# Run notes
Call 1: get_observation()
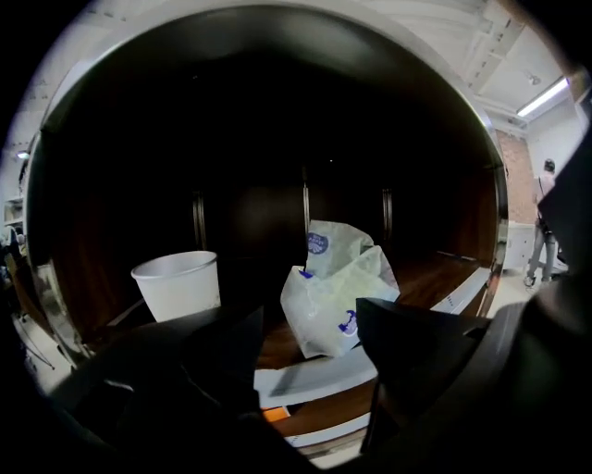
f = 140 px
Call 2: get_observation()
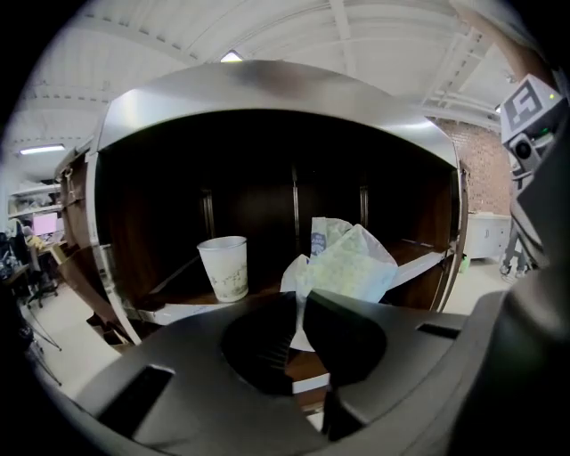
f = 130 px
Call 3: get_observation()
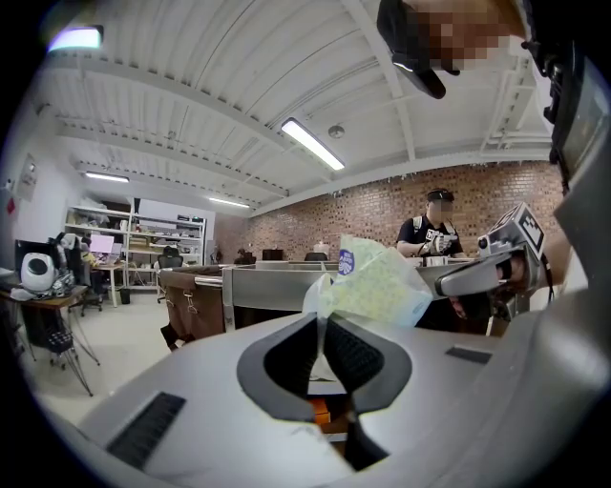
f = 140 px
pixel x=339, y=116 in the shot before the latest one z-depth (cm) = 11.7
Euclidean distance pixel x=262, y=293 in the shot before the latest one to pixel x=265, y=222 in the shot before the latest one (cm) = 34.7
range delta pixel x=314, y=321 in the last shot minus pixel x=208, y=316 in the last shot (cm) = -19.0
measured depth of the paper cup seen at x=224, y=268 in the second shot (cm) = 16.5
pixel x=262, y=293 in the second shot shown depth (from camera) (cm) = 19.9
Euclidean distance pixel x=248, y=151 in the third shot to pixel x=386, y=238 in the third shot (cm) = 279.6
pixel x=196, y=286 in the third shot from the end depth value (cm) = 8.1
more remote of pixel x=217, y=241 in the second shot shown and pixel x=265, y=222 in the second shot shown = pixel x=265, y=222 in the second shot shown
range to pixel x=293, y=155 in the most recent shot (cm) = 217.6
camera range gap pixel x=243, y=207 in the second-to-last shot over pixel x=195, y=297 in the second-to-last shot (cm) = 31.2
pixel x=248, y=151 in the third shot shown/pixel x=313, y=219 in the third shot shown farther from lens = pixel x=313, y=219 in the third shot shown
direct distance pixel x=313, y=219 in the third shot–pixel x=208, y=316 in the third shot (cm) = 292.3
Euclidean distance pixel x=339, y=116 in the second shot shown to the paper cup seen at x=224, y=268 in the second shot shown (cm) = 23.2
